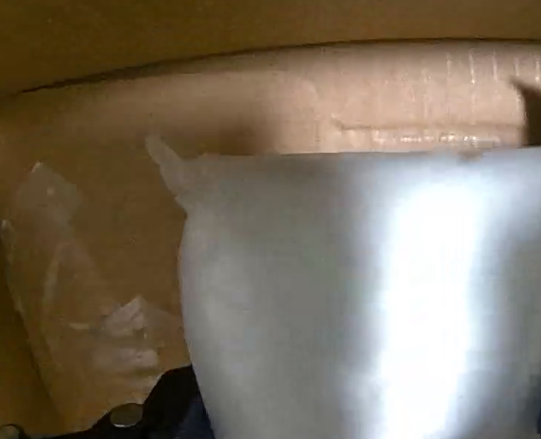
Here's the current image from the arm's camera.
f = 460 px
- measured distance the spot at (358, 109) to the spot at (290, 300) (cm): 6.6
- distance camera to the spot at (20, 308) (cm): 14.0
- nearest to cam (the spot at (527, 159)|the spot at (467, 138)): spot at (527, 159)
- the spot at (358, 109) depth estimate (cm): 11.7
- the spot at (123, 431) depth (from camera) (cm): 7.1
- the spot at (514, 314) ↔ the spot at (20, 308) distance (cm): 14.8
